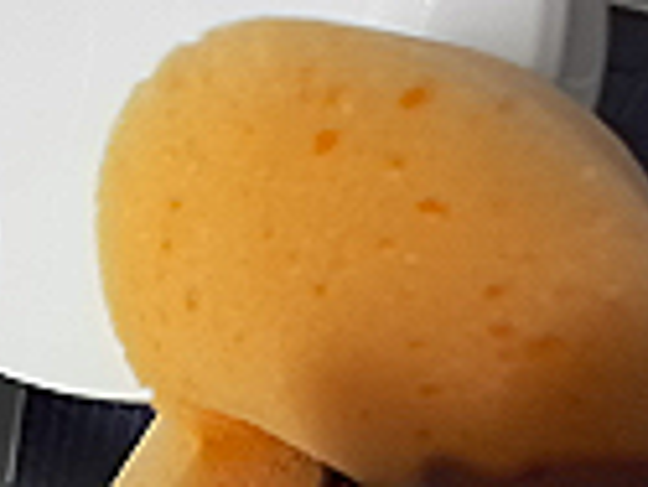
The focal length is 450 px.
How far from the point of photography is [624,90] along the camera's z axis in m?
0.468

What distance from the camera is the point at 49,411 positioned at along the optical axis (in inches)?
39.48

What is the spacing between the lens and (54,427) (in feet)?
3.290

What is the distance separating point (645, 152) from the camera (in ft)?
1.550

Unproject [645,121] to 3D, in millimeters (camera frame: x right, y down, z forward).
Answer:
(318, -121, 466)

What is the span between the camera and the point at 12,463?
110.2 cm

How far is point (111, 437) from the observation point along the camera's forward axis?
929mm

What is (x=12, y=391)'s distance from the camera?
1.002 meters

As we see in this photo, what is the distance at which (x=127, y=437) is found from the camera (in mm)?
906

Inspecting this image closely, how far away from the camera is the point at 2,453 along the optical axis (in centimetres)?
105.1
